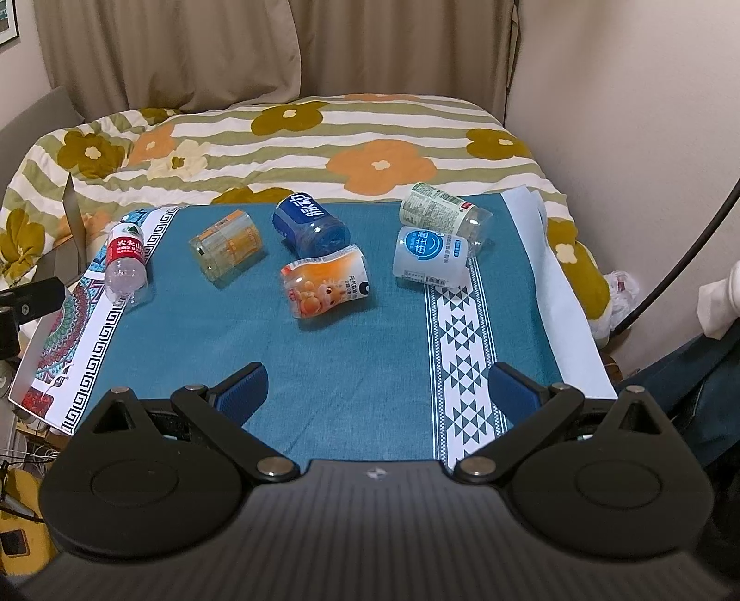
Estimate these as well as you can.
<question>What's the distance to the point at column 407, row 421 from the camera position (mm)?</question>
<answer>Maybe 297 millimeters.</answer>
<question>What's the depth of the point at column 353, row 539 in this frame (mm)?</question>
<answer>It's roughly 39 millimeters from the lens.</answer>
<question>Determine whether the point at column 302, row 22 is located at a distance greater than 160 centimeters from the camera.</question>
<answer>No</answer>
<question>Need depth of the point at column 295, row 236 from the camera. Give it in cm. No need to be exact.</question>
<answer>Approximately 39 centimeters.</answer>
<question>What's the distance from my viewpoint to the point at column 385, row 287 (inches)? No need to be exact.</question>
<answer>Maybe 16 inches.</answer>
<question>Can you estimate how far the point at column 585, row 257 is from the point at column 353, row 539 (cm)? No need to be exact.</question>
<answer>Straight line: 70 centimeters.</answer>
